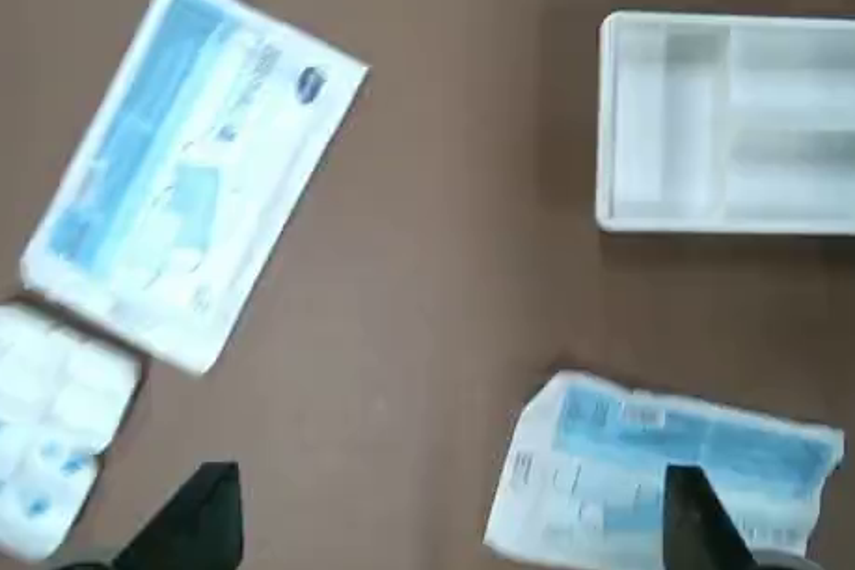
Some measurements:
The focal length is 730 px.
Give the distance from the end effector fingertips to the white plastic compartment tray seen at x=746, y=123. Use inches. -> 16.9
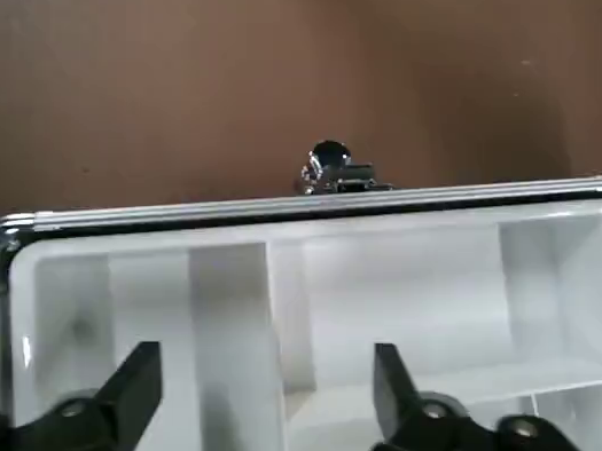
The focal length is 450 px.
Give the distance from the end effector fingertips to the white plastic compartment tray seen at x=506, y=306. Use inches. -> 4.5
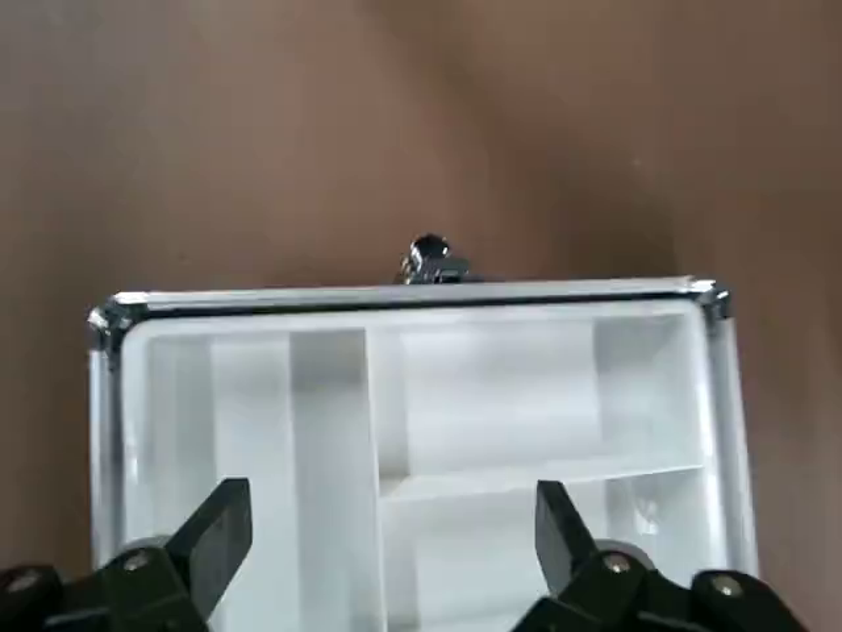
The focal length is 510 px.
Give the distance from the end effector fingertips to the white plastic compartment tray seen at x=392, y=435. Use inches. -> 3.3
